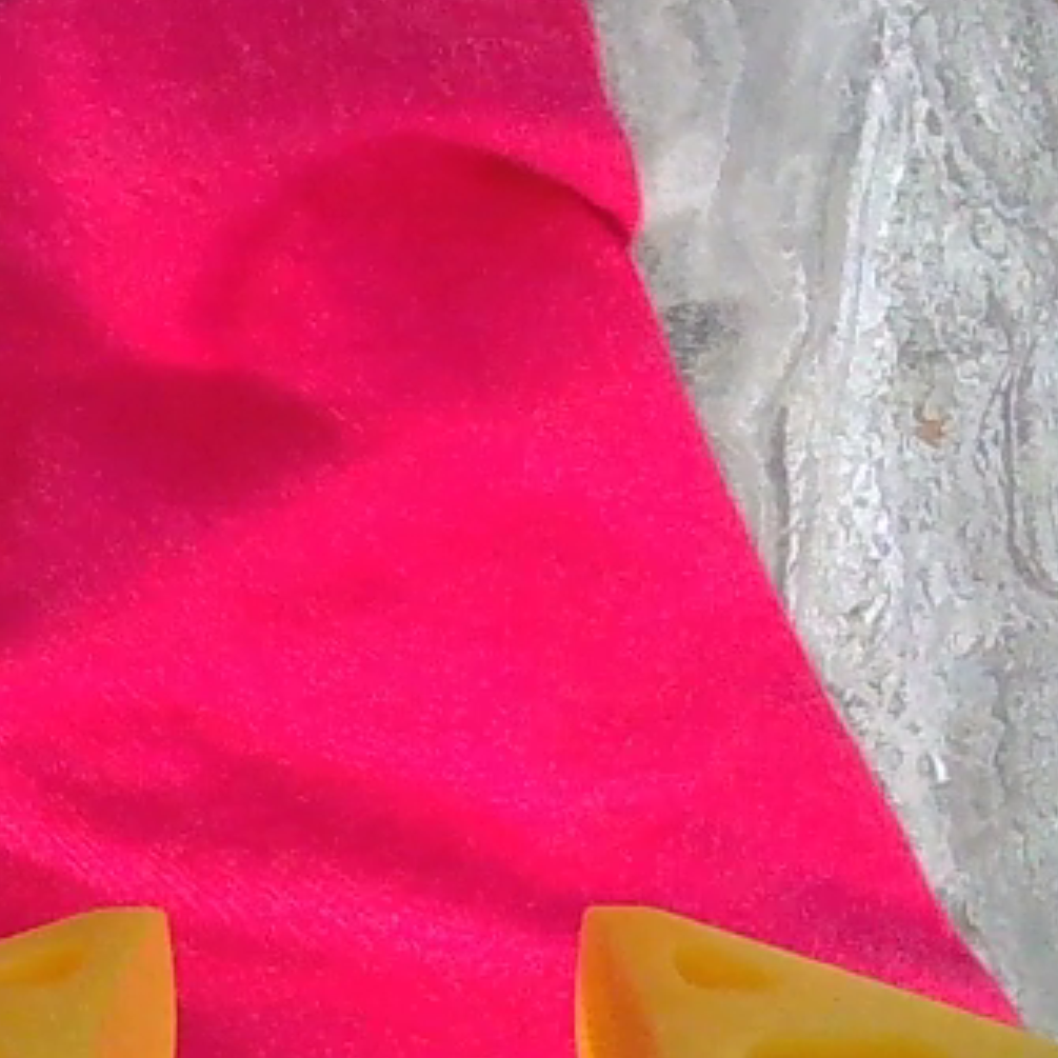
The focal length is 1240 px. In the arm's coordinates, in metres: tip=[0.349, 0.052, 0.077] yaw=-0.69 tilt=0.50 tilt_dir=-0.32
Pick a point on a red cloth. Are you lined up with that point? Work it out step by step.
Red cloth: at (7, 412)
Going straight down, the gripper lands at: (144, 692)
Gap right in the picture ≈ -0.012 m
Gap up in the picture ≈ 0.034 m
Picture right, in the arm's axes = (cos(yaw), sin(yaw)) = (cos(-0.69), sin(-0.69)) = (0.771, -0.637)
Picture up, in the arm's axes = (-sin(yaw), cos(yaw)) = (0.637, 0.771)
Move = gap right · picture right + gap up · picture up = -0.012 · (0.771, -0.637) + 0.034 · (0.637, 0.771) = (0.012, 0.034) m
Target = tip + move = (0.349, 0.052) + (0.012, 0.034) = (0.361, 0.086) m
Length of the move = √(0.012² + 0.034²) = 0.036 m
Lined up (within 0.02 m)? 0.036 ≥ 0.02, so no
